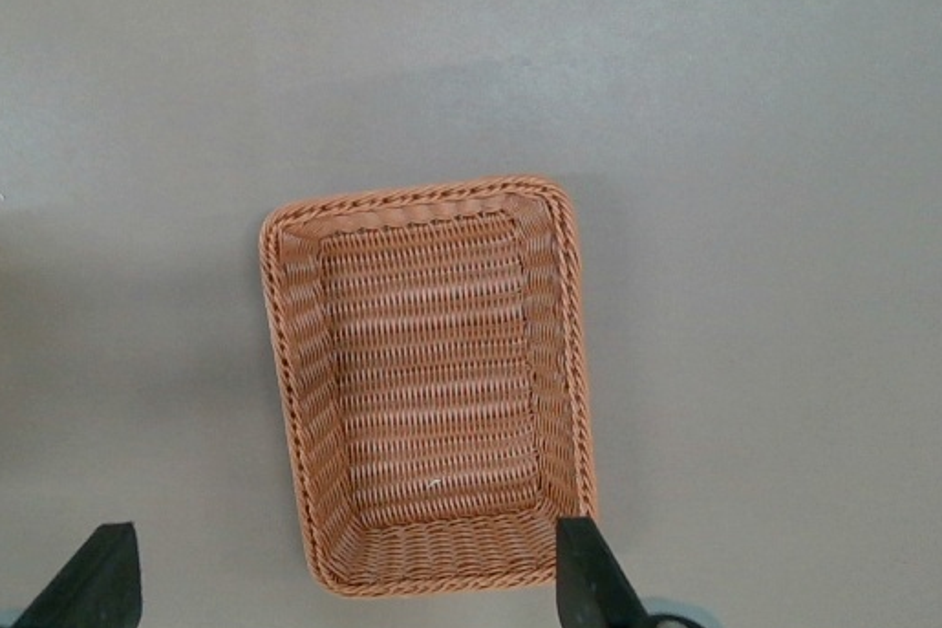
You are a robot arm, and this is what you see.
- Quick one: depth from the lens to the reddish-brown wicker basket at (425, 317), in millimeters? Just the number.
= 609
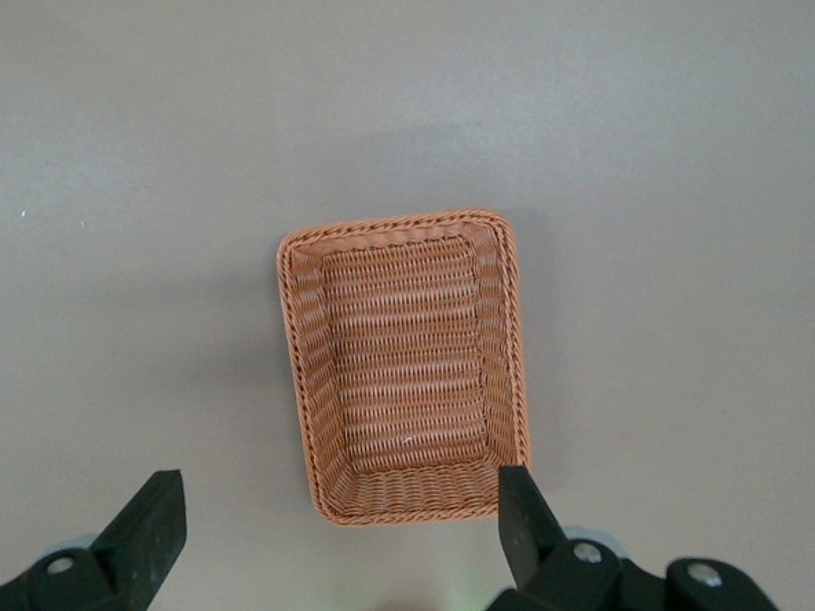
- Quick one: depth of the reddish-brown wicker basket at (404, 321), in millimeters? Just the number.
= 610
